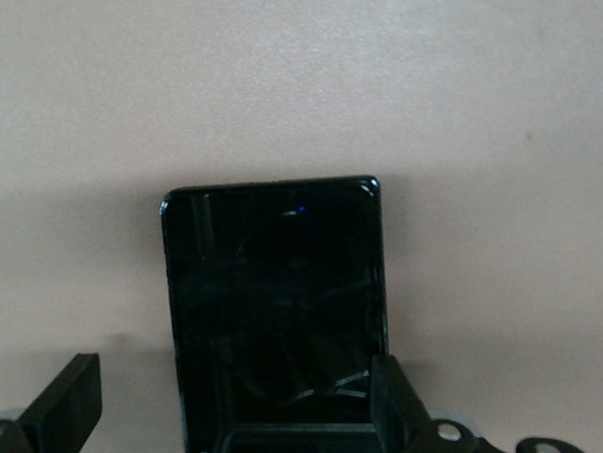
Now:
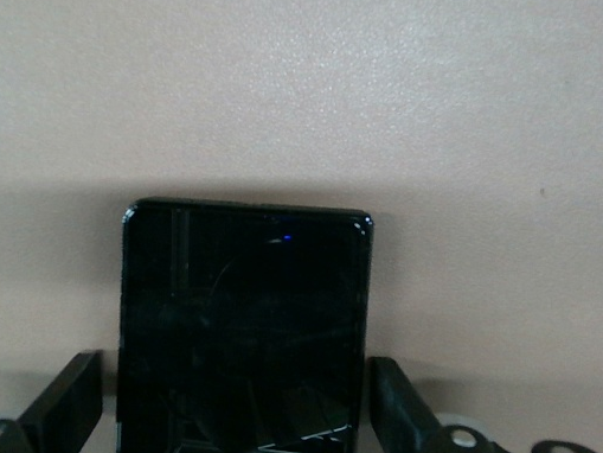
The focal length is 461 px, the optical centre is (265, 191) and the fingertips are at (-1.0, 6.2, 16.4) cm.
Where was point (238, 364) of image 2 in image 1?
[275, 323]
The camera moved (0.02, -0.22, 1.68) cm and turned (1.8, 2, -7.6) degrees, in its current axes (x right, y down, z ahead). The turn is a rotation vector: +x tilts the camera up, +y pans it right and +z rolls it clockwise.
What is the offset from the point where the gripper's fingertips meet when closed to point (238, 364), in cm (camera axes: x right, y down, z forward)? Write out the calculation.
Match in image 1: (275, 323)
Lens distortion: small
Corrected for the turn = (275, 323) rotated by (-1.8, -2, 7.6) degrees = (240, 338)
Disparity in y = 338 - 364 = -26 px
Pixels from centre = 338 - 191 = 147 px
Depth = (focal length * move down - pixels from centre * move ahead) / disparity = (461 * (-0.22) - 147 * 1.68) / (-26) = (-101.42 - 246.96) / (-26) = -348.38 / (-26) = 13.4 cm
Right of the camera = (x - centre x) * depth / focal length = (238 - 265) * 13.4 / 461 = -0.8 cm
Down from the camera = (y - centre y) * depth / focal length = (364 - 191) * 13.4 / 461 = 5.0 cm
Offset = (right, down, depth) - fingertips = (-0.8, 5.0, 13.4) - (-1.0, 6.2, 16.4) = (0.2, -1.2, -3.0) cm
Is that point where the fingertips would close? maybe
